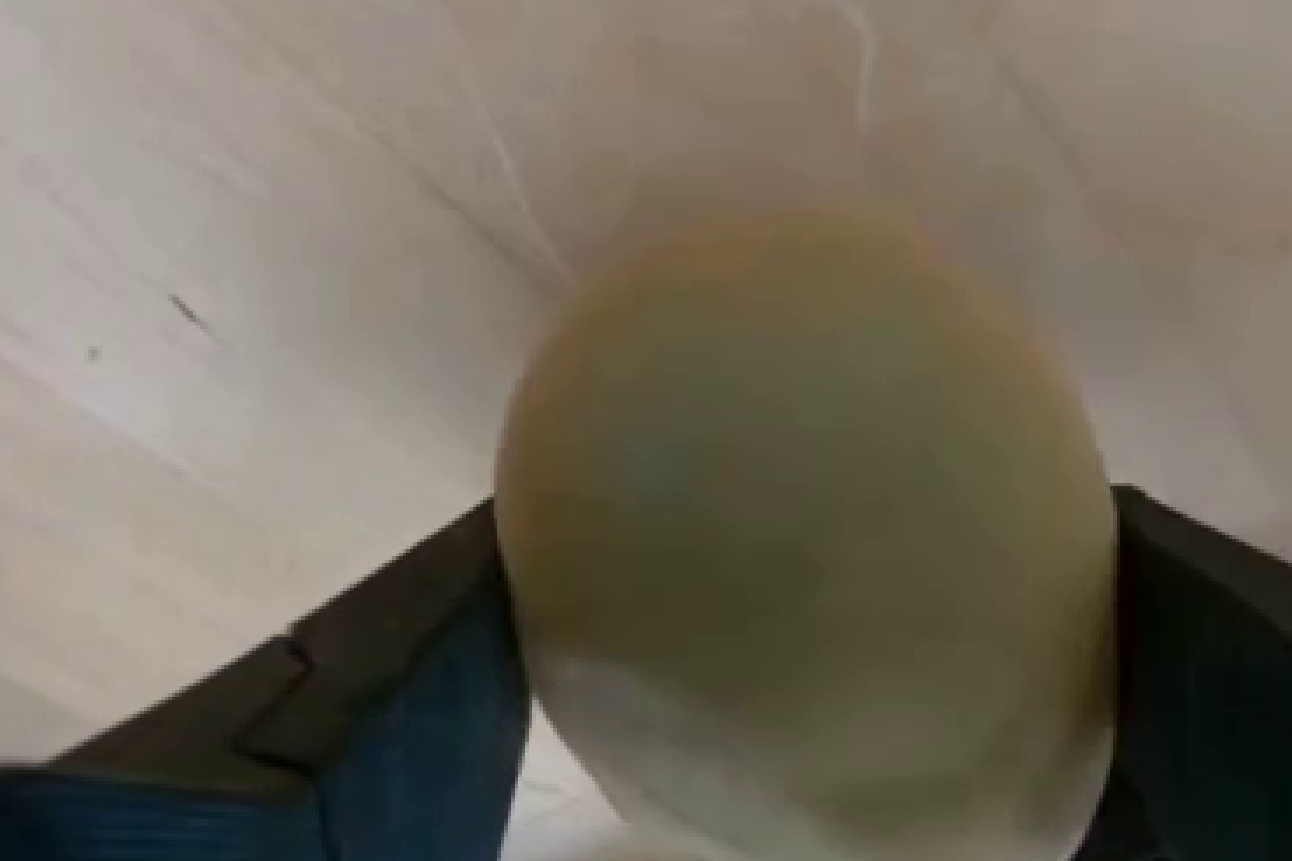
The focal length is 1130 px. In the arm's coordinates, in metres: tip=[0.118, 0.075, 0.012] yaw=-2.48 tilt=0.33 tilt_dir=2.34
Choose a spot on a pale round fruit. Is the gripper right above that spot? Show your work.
Pale round fruit: pixel (810, 523)
Where the gripper would land: (805, 530)
Gap right in the image ≈ -0.002 m
Gap up in the image ≈ 0.020 m
Image right, in the arm's axes = (cos(yaw), sin(yaw)) = (cos(-2.48), sin(-2.48)) = (-0.789, -0.614)
Image up, in the arm's axes = (-sin(yaw), cos(yaw)) = (0.614, -0.789)
Move = gap right × image right + gap up × image up = -0.002 × (-0.789, -0.614) + 0.020 × (0.614, -0.789) = (0.014, -0.015) m
Target = tip + move = (0.118, 0.075) + (0.014, -0.015) = (0.132, 0.060) m
Length of the move = √(0.014² + (-0.015)²) = 0.021 m
Lined up (within 0.02 m)? 0.021 ≥ 0.02, so no
